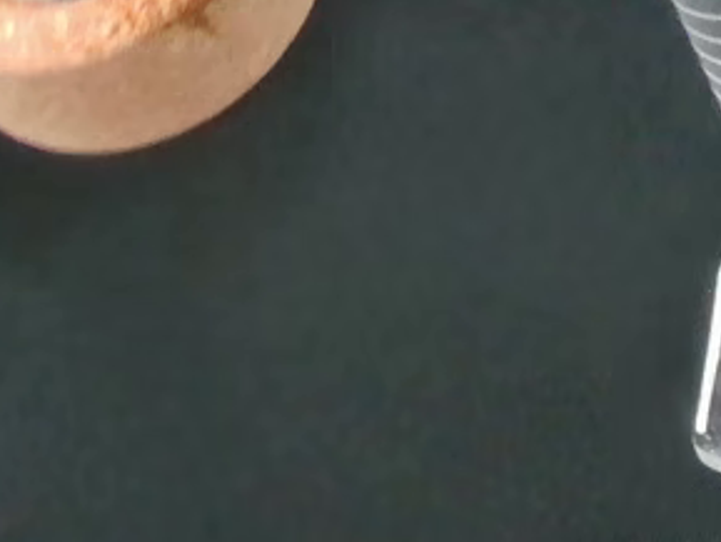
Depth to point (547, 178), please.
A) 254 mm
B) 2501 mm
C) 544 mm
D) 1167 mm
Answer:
A) 254 mm
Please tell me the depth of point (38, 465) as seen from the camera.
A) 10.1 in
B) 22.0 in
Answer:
A) 10.1 in
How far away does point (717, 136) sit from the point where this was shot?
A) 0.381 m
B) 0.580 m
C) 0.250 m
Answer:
C) 0.250 m
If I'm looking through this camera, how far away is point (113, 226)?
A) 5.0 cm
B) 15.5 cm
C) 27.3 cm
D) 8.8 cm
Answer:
C) 27.3 cm
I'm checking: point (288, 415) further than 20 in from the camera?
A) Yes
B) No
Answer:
B) No
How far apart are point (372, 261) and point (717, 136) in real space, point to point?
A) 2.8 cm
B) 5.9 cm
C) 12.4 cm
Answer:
B) 5.9 cm
